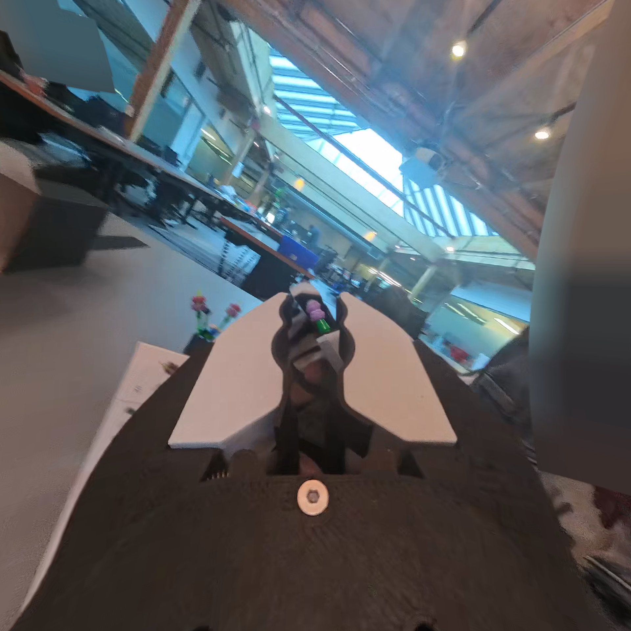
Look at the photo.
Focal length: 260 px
Query: Need to know if the spot at pixel (202, 5) is further from the camera than the spot at pixel (58, 518).
A) No
B) Yes
Result: B
Query: Need to know the nearer one: the spot at pixel (346, 59) or the spot at pixel (50, 457).
A) the spot at pixel (50, 457)
B) the spot at pixel (346, 59)
Result: A
Query: i need the depth for the spot at pixel (20, 285)
A) 0.2 ft
B) 2.0 ft
C) 0.5 ft
D) 1.0 ft
Result: D
